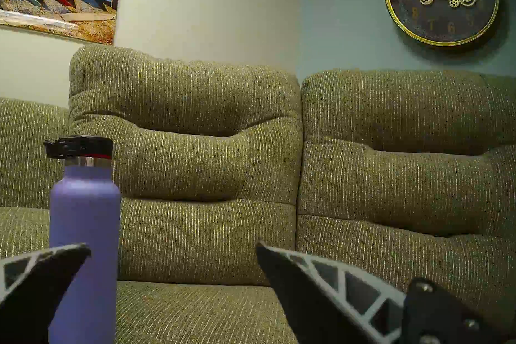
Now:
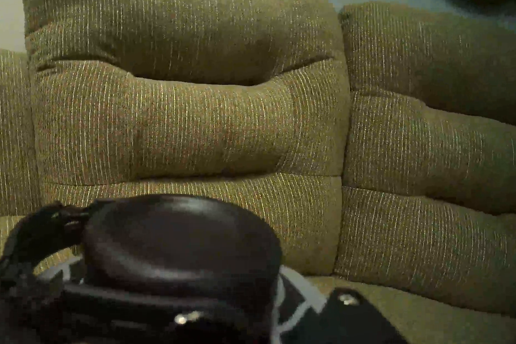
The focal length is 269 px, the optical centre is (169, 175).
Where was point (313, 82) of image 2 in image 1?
[267, 133]
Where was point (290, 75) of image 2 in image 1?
[251, 129]
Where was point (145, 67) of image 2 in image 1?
[147, 121]
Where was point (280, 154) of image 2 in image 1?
[238, 183]
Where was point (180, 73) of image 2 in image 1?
[170, 126]
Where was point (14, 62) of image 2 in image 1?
[59, 114]
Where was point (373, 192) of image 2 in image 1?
[319, 218]
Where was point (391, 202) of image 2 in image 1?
[334, 225]
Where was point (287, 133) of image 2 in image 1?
[243, 169]
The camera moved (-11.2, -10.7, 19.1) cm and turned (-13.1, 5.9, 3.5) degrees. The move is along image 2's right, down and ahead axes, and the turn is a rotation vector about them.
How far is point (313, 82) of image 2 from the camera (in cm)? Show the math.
Same point in image 1: (267, 133)
Lens distortion: too large to triangulate
Depth by eye ≈ 53.3 cm
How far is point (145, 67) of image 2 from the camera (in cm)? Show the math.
Same point in image 1: (147, 121)
Lens distortion: small
With the camera's turn undone = (147, 121) rotated by (13.1, -5.9, -3.5) degrees = (110, 54)
Disparity in x = 110 - 145 = -35 px
Pixels from centre = 110 - 169 = -59 px
Depth = (focal length × move right - pixels from centre × move ahead) / disparity = (269 × (-11.2) - (-59) × 19.1) / (-35) = (-3012.8 - (-1126.9)) / (-35) = -1885.9 / (-35) = 53.9 cm
